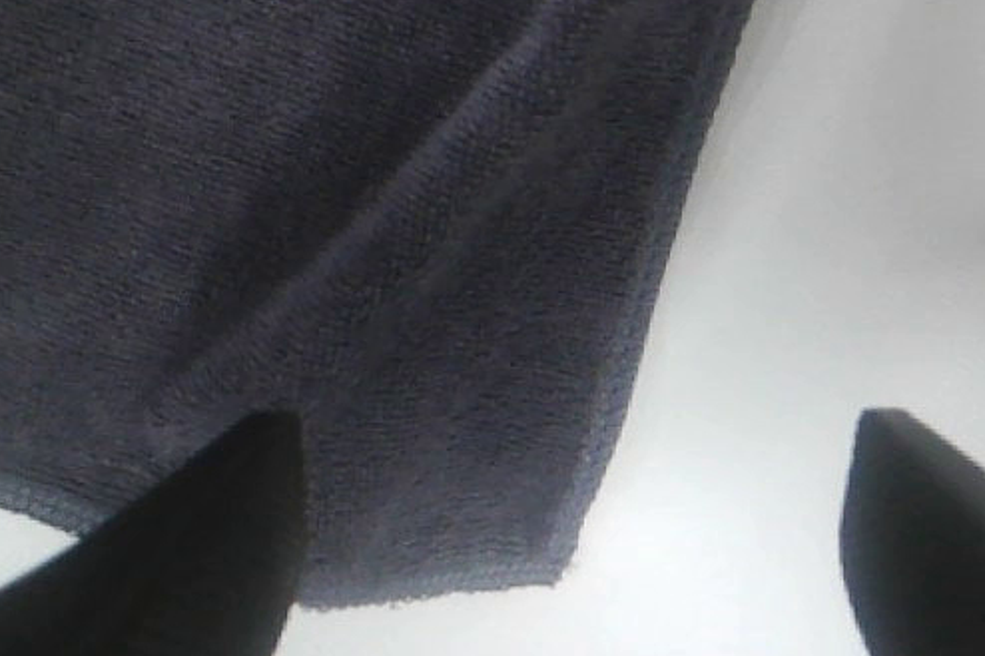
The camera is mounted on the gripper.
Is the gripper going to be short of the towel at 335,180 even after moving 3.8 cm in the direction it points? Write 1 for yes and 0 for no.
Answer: 1
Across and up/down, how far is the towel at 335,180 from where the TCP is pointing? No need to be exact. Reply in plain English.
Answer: 4 cm left and 2 cm up to line up with the towel at 335,180.
